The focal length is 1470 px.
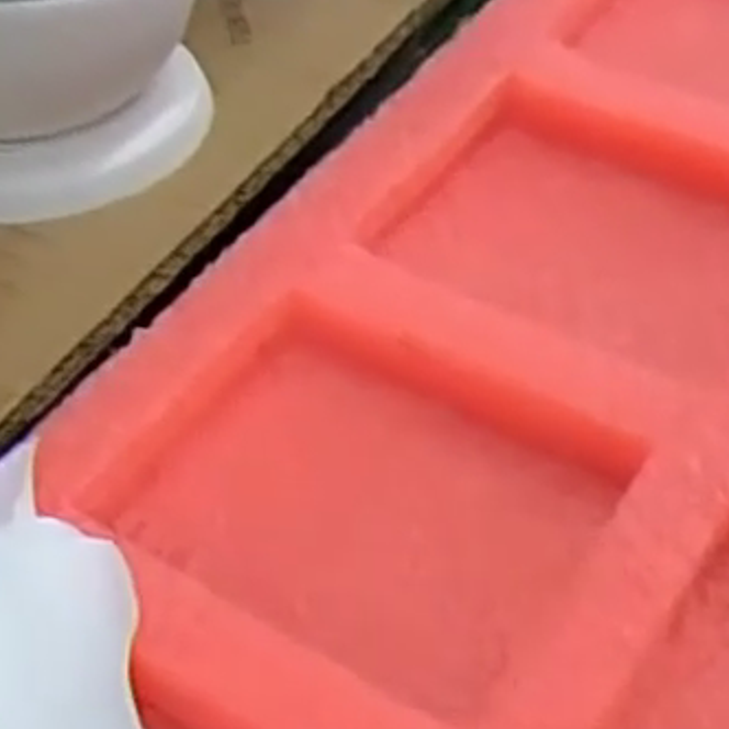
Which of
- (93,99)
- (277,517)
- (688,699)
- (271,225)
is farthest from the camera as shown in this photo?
(93,99)

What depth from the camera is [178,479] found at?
0.217m

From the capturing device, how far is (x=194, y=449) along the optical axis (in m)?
0.221

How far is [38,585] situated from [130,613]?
1.3 cm

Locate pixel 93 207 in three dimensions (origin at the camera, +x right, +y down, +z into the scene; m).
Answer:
(-0.055, -0.032, 0.295)

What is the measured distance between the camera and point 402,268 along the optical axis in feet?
0.799

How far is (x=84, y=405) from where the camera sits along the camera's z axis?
0.724 feet

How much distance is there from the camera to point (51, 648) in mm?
186

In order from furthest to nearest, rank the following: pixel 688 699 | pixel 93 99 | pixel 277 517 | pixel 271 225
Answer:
1. pixel 93 99
2. pixel 271 225
3. pixel 277 517
4. pixel 688 699

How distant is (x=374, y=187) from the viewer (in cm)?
25.8

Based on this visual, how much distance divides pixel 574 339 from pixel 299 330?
0.143 ft

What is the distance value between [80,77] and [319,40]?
0.079 metres

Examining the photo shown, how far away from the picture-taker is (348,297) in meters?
0.237

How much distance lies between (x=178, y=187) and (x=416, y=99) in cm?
5.7

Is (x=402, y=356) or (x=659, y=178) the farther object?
(x=659, y=178)

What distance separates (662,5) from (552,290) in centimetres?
8.9

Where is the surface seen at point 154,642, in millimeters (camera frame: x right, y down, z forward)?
(-27, 36, 191)

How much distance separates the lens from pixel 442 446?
22.9 centimetres

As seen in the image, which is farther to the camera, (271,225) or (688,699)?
(271,225)

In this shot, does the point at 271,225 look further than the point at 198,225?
No

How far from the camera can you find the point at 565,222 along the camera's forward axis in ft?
0.864

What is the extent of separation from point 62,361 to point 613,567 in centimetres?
11.5

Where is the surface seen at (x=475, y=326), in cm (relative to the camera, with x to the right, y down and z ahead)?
(1.8, -0.6, 23.3)
